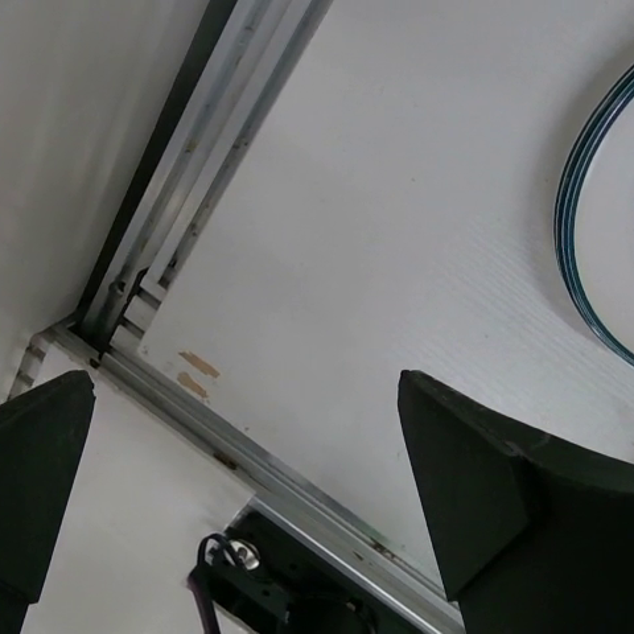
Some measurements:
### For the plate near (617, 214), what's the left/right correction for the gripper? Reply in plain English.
18.0 cm to the right, more or less.

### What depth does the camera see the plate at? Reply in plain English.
Roughly 25.0 cm from the viewpoint.

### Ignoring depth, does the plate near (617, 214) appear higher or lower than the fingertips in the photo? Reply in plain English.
The plate near (617, 214) is higher in the photo.

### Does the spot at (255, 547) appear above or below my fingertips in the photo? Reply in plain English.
In the photo, the spot at (255, 547) is below the fingertips.

